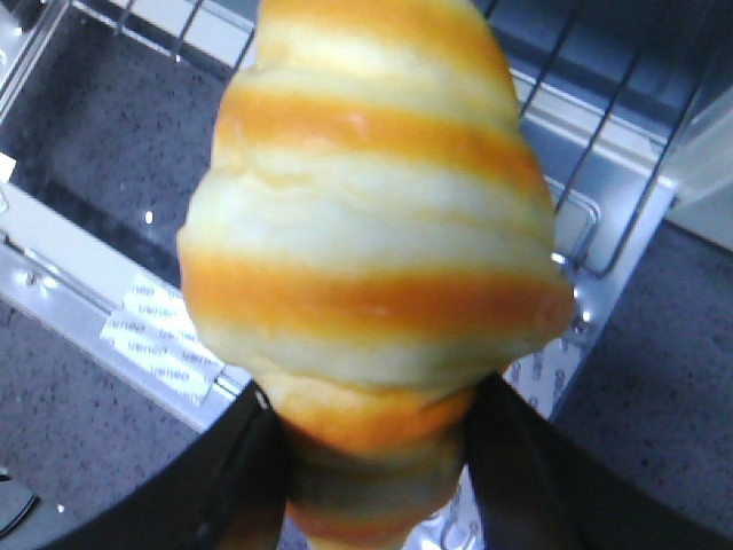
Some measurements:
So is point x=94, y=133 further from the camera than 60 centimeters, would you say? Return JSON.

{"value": false}

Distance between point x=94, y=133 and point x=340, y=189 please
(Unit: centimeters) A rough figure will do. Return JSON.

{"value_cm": 24}

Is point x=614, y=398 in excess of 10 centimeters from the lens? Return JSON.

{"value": true}

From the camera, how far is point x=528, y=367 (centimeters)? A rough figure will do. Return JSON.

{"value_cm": 20}

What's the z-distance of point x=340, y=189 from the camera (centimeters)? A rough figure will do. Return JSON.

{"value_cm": 8}

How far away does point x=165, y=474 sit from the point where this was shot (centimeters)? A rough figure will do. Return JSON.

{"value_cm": 8}

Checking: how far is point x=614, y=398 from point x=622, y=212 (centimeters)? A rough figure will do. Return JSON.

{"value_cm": 8}

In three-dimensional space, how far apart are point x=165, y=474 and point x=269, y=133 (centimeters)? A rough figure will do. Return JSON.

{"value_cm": 5}

